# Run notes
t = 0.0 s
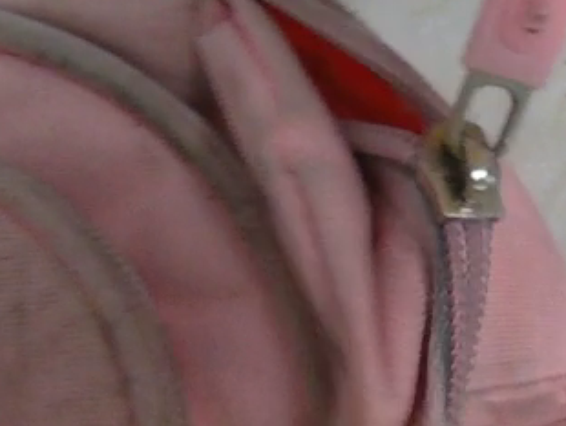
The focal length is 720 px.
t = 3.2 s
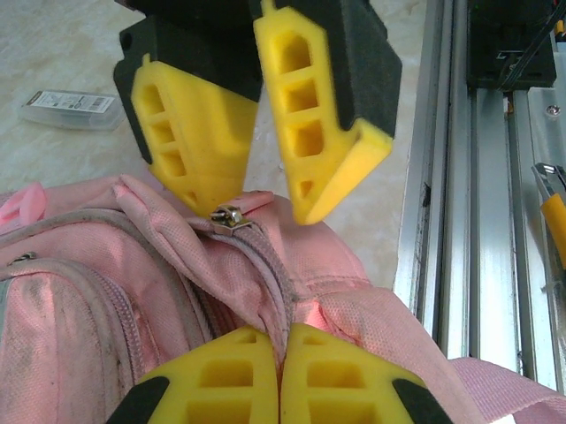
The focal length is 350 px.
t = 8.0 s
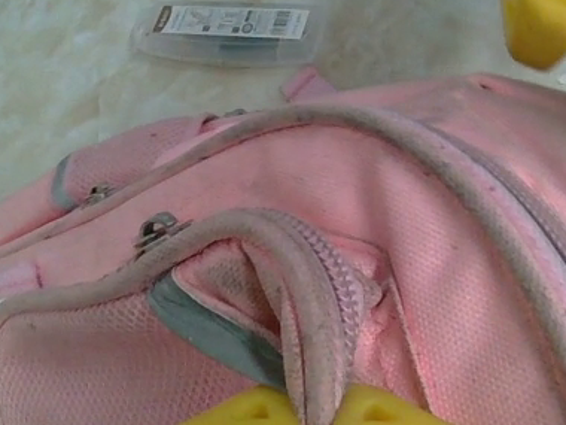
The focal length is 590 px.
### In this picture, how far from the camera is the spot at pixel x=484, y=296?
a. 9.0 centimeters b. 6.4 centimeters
a

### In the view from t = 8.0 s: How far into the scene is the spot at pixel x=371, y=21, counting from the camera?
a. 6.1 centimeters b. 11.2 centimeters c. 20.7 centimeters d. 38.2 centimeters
d

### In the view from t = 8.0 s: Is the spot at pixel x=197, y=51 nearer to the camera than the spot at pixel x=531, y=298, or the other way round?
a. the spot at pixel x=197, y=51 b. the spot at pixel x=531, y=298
b

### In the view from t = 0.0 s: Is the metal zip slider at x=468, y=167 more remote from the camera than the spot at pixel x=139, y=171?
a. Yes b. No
b

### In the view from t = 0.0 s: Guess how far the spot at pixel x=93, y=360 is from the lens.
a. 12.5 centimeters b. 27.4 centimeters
a

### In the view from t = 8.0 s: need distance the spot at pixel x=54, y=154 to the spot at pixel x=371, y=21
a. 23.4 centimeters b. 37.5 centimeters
a

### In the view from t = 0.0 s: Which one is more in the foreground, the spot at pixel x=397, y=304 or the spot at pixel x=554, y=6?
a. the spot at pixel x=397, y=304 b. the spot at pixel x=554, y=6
b

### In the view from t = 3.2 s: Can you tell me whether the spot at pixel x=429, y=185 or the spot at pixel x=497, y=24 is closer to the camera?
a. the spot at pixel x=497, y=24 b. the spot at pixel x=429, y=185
b

